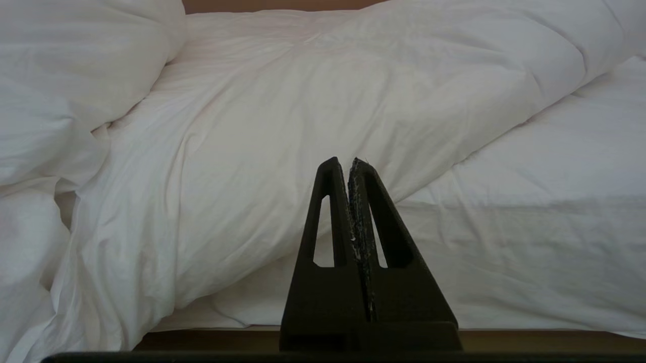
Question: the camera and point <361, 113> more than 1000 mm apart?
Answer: No.

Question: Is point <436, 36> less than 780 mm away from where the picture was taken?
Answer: Yes.

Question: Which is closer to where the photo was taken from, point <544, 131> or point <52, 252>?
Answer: point <52, 252>

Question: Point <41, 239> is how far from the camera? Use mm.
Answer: 286

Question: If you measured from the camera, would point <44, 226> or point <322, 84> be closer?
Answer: point <44, 226>

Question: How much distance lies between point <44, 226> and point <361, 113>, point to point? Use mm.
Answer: 341

